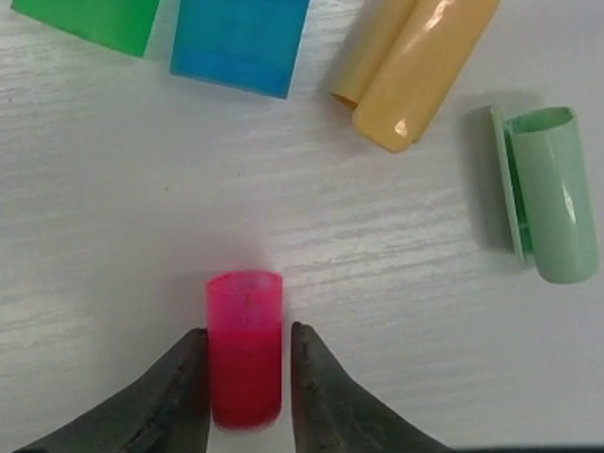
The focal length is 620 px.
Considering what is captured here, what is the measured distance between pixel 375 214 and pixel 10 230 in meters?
0.086

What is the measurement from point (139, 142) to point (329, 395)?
0.074 meters

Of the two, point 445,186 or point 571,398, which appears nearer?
point 445,186

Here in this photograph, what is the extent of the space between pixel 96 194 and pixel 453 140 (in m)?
0.086

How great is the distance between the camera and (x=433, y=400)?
0.560 feet

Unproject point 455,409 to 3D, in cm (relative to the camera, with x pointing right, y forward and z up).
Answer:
(4.3, 17.3, -5.1)

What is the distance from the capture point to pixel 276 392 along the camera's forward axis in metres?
0.141

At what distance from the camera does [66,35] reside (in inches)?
5.16

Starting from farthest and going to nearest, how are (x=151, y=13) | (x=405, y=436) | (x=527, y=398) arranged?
(x=527, y=398) → (x=151, y=13) → (x=405, y=436)

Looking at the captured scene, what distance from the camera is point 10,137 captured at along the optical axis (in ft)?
0.434

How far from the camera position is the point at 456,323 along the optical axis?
16.7cm

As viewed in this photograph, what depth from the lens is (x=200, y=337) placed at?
0.441ft

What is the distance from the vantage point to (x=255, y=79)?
131 millimetres

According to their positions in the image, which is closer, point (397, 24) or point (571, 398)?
point (397, 24)

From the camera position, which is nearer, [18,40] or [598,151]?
[18,40]

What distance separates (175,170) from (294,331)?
46mm

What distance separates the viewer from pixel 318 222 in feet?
0.500

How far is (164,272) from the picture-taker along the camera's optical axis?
0.146 m

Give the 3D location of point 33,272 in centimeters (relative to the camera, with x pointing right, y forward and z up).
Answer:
(-6.2, 13.9, -1.1)

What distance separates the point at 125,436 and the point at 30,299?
7.2 cm

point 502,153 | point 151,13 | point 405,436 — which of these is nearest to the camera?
point 405,436

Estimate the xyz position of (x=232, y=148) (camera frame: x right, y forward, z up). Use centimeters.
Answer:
(-1.6, 14.4, 1.8)

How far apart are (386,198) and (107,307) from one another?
72 mm
